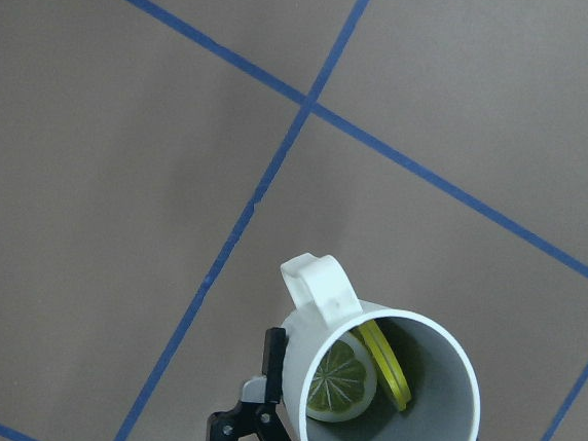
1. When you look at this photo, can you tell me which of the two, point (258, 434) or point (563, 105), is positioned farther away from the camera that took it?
point (563, 105)
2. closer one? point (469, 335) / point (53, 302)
point (53, 302)
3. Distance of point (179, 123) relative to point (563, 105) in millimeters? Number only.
383
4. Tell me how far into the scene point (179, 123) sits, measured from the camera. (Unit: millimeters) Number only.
435
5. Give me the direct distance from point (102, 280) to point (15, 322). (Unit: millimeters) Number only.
85
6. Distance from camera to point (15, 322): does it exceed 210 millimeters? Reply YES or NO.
YES.
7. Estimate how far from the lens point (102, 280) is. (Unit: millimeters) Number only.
436
